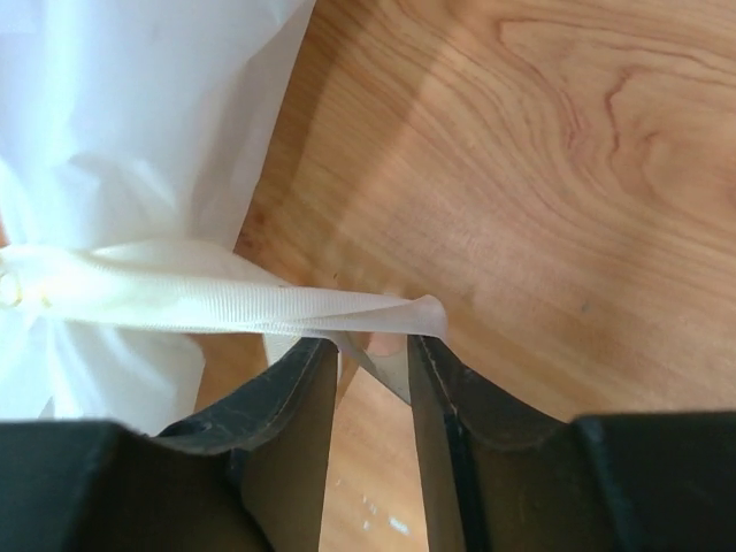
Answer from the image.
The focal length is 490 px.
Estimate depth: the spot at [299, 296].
Looks like 139 mm.
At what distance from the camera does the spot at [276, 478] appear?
About 69 mm.
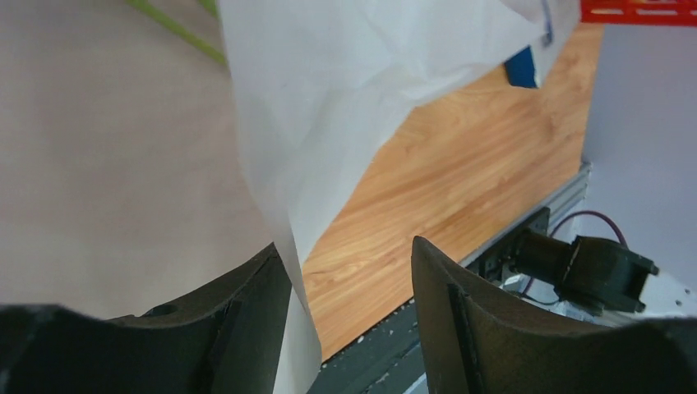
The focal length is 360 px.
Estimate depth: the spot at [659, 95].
Looks like 576 mm.
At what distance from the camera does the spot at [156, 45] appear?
About 166 mm.
